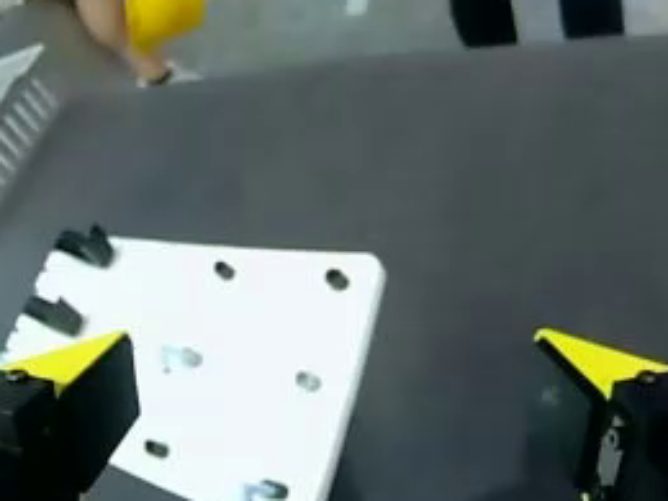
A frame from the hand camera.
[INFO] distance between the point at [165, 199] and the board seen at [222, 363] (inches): 6.6
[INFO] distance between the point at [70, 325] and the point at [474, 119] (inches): 12.4
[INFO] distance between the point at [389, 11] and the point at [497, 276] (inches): 65.7
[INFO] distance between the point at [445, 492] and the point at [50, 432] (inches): 7.9
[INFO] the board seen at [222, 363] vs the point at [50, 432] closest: point at [50, 432]
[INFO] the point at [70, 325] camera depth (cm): 35.8
